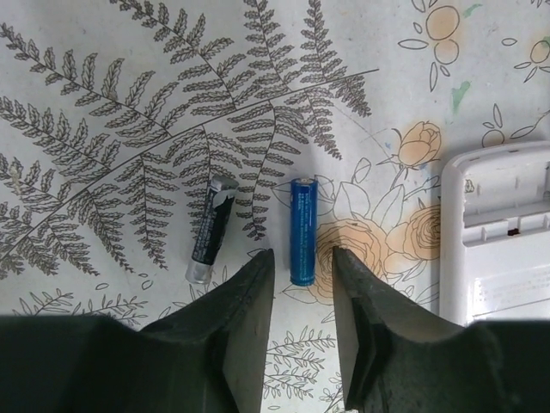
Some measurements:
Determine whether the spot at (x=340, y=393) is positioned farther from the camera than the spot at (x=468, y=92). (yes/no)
yes
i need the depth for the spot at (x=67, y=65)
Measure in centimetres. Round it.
12 cm
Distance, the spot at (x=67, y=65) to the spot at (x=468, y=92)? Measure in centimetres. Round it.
14 cm
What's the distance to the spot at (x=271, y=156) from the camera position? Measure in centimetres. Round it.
14 cm
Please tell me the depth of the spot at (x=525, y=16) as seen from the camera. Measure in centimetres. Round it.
13 cm
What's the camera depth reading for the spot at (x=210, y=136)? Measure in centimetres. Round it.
13 cm
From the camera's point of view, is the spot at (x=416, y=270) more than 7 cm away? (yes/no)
yes
